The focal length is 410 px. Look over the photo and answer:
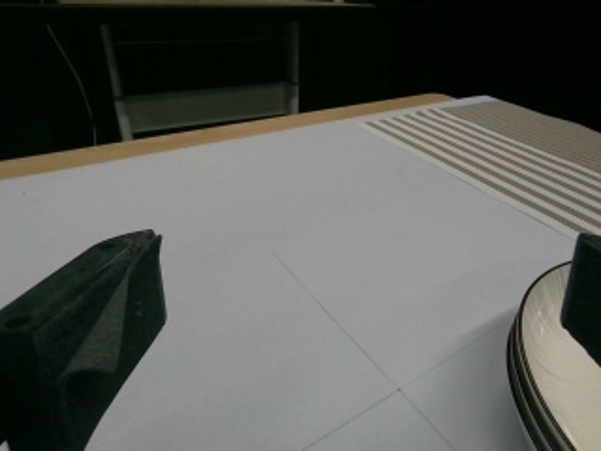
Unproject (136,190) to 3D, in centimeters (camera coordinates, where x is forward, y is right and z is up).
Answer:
(37.4, -14.7, 3.1)

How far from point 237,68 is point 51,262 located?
5.155 feet

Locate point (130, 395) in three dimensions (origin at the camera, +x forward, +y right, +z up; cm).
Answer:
(20.2, -8.3, -8.3)

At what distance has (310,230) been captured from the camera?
32.8 centimetres

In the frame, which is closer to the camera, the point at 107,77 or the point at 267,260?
the point at 267,260

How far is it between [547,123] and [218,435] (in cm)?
59.3

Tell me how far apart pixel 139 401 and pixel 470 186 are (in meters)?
0.337

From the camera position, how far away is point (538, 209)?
1.181 feet

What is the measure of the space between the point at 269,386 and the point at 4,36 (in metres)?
1.656

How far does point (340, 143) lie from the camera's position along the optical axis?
47.7 cm

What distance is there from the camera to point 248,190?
37.9cm

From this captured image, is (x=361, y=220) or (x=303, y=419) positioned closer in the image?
(x=303, y=419)

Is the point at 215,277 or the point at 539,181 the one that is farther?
the point at 539,181

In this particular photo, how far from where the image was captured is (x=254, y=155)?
44.5cm

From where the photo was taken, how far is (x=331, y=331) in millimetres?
239

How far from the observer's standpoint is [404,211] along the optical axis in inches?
13.97

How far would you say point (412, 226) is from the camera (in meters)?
0.334
